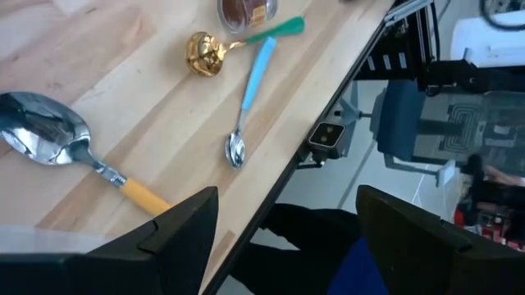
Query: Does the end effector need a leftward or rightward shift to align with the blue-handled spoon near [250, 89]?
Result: left
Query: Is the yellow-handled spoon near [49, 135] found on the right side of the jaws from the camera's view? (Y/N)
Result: N
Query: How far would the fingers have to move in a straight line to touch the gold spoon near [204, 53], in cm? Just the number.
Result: 18.3
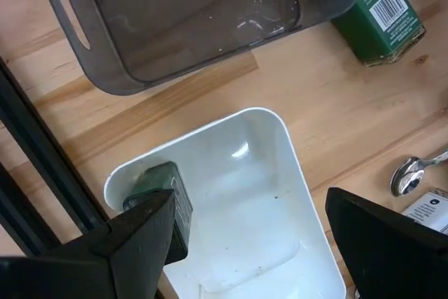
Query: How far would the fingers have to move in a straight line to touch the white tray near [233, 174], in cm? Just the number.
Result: 16.8
